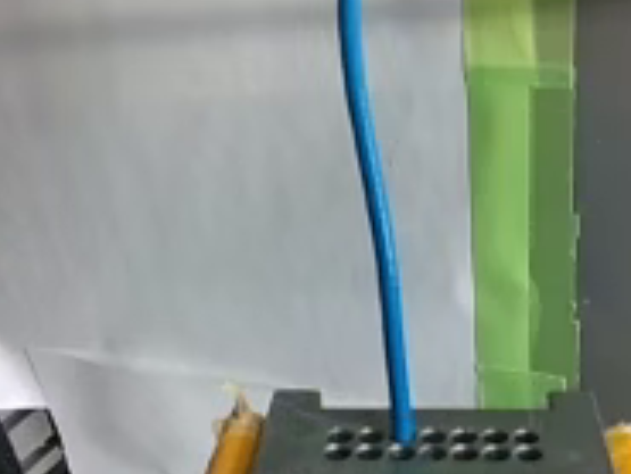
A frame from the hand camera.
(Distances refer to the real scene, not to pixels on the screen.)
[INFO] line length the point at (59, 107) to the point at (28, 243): 8.6 cm
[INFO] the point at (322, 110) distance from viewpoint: 41.6 cm
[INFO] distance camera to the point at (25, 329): 56.6 cm
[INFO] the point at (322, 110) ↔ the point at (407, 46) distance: 4.9 cm
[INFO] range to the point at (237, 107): 43.5 cm
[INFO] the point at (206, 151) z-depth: 45.3 cm
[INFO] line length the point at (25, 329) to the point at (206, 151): 17.8 cm
